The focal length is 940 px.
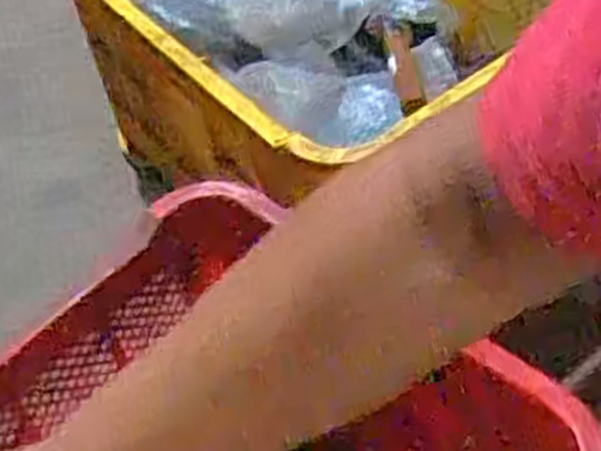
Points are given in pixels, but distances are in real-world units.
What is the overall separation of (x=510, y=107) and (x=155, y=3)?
2.528 ft

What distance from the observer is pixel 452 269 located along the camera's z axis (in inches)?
15.10

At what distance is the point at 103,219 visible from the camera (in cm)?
116.3

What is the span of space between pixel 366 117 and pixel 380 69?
0.08 meters

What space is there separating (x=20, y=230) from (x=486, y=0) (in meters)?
0.59

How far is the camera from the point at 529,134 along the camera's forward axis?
0.32 metres

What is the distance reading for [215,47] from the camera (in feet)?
3.28

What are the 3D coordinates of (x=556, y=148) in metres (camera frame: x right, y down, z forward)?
(0.085, -0.026, 0.307)

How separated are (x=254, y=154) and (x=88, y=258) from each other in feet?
1.07

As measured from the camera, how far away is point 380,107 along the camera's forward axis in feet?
2.89

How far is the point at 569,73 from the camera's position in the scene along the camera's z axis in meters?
0.30

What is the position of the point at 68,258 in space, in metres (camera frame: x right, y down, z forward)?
(-0.277, 0.036, 1.152)

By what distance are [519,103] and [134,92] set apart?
0.76 m

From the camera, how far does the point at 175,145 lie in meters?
1.03

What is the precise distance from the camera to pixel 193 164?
1022 millimetres

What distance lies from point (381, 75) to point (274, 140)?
0.704 feet

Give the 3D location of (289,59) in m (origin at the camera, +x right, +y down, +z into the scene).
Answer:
(-0.011, -0.169, 0.942)

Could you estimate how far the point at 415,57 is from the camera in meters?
0.92
